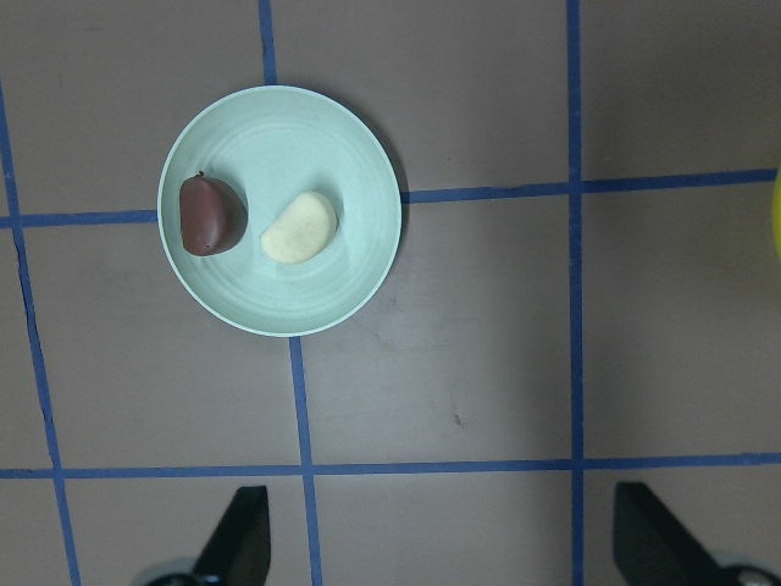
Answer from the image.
the pale green plate seen at column 277, row 141 distance from lens (cm) ... 46.8
Vertical TCP aim correction toward the pale green plate seen at column 277, row 141 (wrist cam) ... up
the pale green plate seen at column 277, row 141 left-right relation to gripper ... left
